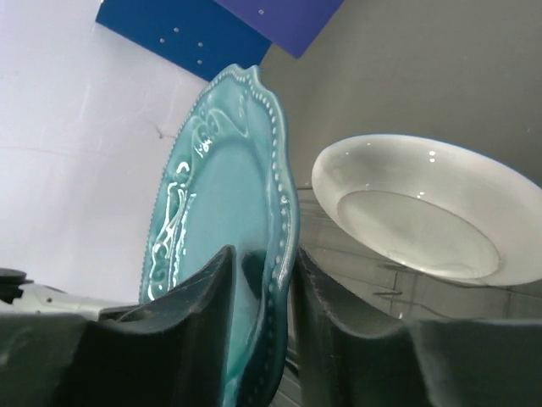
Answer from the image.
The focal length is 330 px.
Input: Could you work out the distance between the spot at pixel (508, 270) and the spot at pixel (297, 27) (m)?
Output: 0.52 m
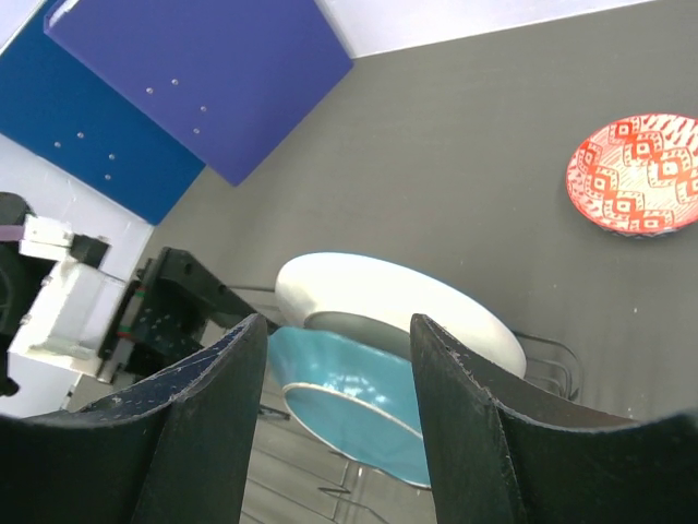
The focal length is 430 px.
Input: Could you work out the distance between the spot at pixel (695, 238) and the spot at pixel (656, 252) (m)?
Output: 0.03 m
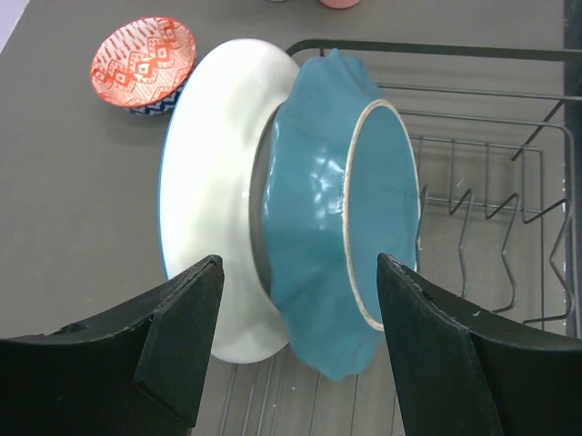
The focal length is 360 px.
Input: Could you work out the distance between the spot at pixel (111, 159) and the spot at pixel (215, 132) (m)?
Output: 0.30 m
